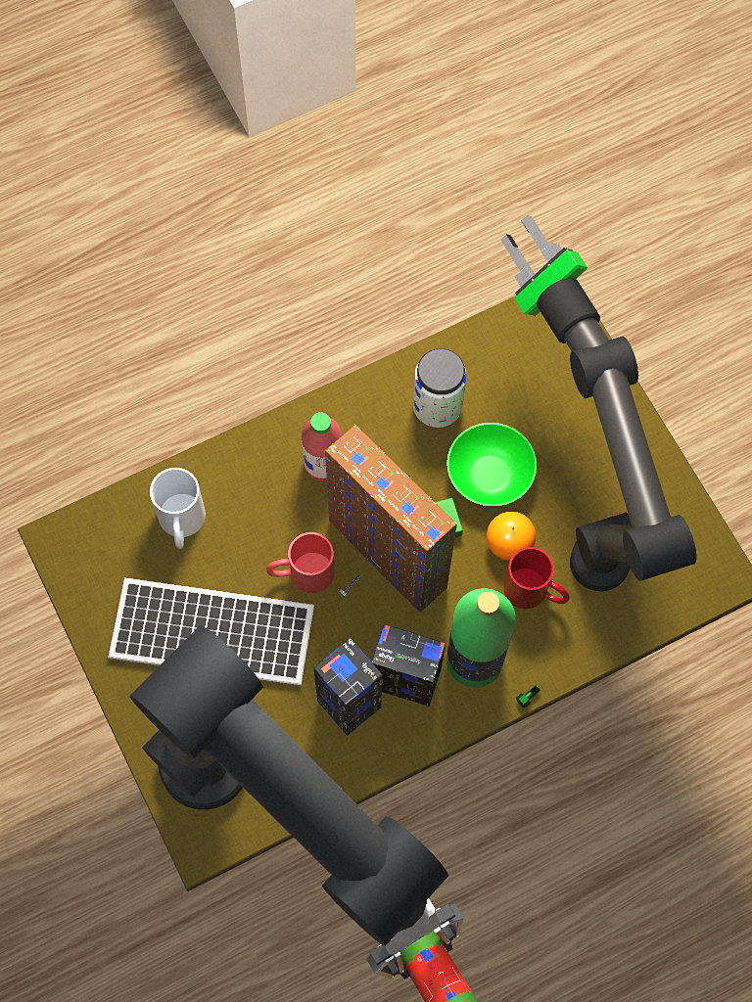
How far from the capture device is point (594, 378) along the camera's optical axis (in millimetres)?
2430

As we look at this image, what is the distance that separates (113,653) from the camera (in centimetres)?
261.6

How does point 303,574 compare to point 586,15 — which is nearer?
point 303,574

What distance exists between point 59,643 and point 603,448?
1243mm

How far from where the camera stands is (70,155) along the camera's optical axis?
3774 mm

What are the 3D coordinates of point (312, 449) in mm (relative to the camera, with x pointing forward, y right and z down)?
(2614, -97, -79)

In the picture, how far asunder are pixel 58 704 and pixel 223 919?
1.756 feet

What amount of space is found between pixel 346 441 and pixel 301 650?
1.240ft

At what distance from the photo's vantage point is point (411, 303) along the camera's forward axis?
3.653 m

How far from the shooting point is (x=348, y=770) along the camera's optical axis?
2570 mm

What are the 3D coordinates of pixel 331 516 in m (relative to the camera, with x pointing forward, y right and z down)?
(2.669, -0.070, 0.024)

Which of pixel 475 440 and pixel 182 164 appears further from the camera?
pixel 182 164

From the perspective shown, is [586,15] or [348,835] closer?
[348,835]

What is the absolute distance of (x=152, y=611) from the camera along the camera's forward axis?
8.651 feet

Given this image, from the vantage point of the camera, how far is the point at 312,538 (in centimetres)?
261.9

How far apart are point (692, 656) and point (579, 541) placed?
88.8 cm

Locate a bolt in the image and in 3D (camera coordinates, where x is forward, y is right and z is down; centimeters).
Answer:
(527, 697), at (259.5, 23.1, 30.0)

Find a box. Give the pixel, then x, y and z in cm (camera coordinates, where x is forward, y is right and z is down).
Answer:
(389, 518), at (240.2, 1.9, 2.4)

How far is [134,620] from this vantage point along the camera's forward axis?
2.631 m
